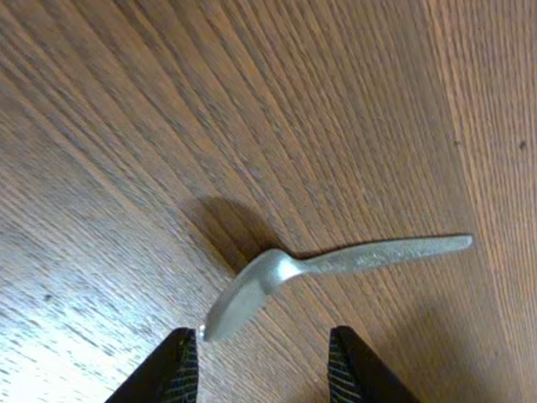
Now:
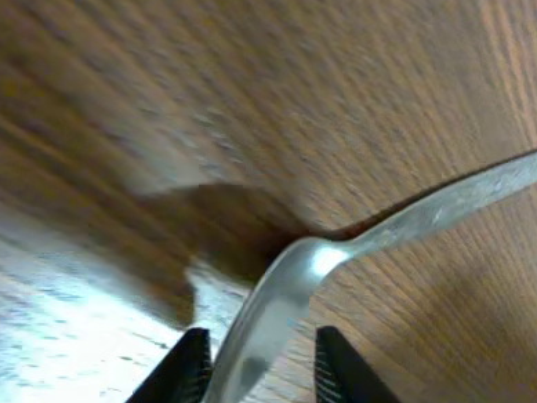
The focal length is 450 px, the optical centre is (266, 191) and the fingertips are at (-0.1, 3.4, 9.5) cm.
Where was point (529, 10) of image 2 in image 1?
[483, 153]
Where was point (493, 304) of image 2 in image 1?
[450, 331]
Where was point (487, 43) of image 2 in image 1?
[461, 167]
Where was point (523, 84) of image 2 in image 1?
[478, 190]
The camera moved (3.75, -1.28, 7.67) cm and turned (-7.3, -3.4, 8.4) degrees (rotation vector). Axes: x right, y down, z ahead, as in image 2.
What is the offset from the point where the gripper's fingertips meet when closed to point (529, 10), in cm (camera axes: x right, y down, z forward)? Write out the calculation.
In image 1: (483, 153)
Lens distortion: small
With the camera's turn undone = (483, 153) rotated by (7.3, 3.4, -8.4) degrees = (510, 57)
Disparity in y = 57 − 10 = 47 px
Pixels from centre = 57 − 191 = -134 px
Depth = (focal length × move down − pixels from centre × move ahead) / disparity = (450 × (-1.28) − (-134) × 7.67) / 47 = (-576 − (-1027.78)) / 47 = 451.78 / 47 = 9.6 cm
Right of the camera = (x − centre x) × depth / focal length = (529 − 266) × 9.6 / 450 = 5.6 cm
Down from the camera = (y − centre y) × depth / focal length = (10 − 191) × 9.6 / 450 = -3.9 cm
Offset = (right, down, depth) − fingertips = (5.6, -3.9, 9.6) − (-0.1, 3.4, 9.5) = (5.7, -7.3, 0.1) cm
Between the fingers? no
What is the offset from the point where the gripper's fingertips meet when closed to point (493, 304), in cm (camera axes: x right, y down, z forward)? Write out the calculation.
In image 1: (450, 331)
Lens distortion: small
With the camera's turn undone = (450, 331) rotated by (7.3, 3.4, -8.4) degrees = (491, 243)
Disparity in y = 243 − 304 = -61 px
Pixels from centre = 243 − 191 = 52 px
Depth = (focal length × move down − pixels from centre × move ahead) / disparity = (450 × (-1.28) − 52 × 7.67) / (-61) = (-576 − 398.84) / (-61) = -974.84 / (-61) = 16.0 cm
Right of the camera = (x − centre x) × depth / focal length = (493 − 266) × 16.0 / 450 = 8.1 cm
Down from the camera = (y − centre y) × depth / focal length = (304 − 191) × 16.0 / 450 = 4.0 cm
Offset = (right, down, depth) − fingertips = (8.1, 4.0, 16.0) − (-0.1, 3.4, 9.5) = (8.2, 0.6, 6.5) cm
Between the fingers? no
